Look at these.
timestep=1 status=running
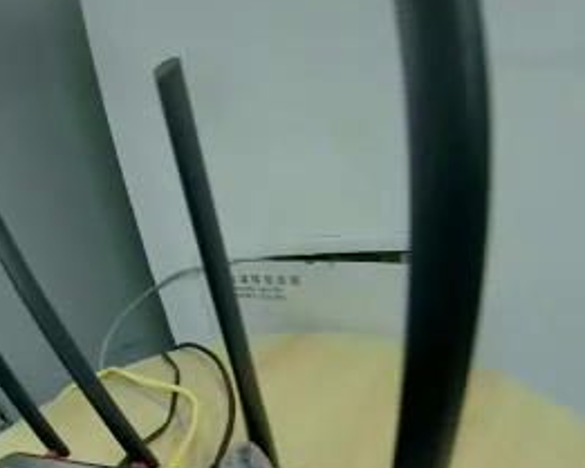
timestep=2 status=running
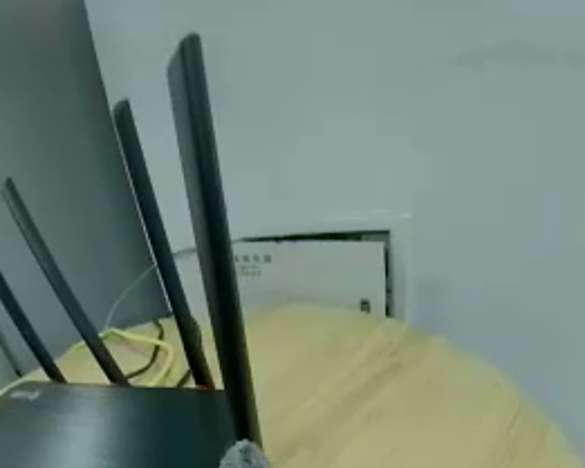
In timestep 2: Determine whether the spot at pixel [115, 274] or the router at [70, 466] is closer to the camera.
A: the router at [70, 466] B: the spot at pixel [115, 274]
A
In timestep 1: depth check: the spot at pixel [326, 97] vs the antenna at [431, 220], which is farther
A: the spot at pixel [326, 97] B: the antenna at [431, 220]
A
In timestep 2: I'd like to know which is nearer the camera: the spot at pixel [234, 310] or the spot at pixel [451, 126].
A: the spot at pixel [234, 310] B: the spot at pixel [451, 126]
A
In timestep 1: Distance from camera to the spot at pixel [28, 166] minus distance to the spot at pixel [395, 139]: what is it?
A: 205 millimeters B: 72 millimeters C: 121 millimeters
C
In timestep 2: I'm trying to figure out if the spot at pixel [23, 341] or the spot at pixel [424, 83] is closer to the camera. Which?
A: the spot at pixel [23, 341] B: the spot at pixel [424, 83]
B
